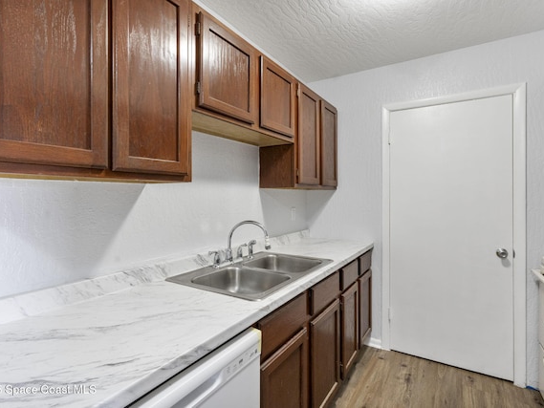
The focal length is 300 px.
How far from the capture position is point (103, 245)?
4.15 ft

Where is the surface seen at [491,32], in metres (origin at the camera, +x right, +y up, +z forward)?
(1.46, 1.14, 1.95)

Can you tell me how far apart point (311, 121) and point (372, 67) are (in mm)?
824

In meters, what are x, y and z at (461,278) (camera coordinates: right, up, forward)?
(1.40, -0.55, 2.18)

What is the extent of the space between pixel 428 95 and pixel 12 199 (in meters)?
2.59

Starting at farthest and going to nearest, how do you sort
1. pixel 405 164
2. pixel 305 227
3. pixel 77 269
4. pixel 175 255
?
pixel 305 227, pixel 405 164, pixel 175 255, pixel 77 269

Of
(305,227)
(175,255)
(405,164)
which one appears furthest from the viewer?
(305,227)

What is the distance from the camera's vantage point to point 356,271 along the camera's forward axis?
7.04ft

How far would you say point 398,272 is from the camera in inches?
95.0

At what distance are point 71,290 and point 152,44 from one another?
3.15 ft

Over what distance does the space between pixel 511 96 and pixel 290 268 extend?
1.91 meters

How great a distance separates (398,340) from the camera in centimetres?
241

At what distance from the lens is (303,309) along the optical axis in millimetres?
1413

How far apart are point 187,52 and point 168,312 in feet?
3.30

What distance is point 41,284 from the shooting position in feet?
3.49

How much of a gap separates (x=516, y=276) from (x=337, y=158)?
1.56 meters

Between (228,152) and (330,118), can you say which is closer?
(228,152)

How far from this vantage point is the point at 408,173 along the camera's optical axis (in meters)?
2.35

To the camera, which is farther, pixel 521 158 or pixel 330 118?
pixel 330 118

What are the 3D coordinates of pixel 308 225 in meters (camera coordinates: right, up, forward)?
(0.36, -0.21, 2.88)

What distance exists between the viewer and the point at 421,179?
2.30 metres

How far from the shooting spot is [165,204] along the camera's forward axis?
1548 millimetres

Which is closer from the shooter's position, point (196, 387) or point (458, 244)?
point (196, 387)
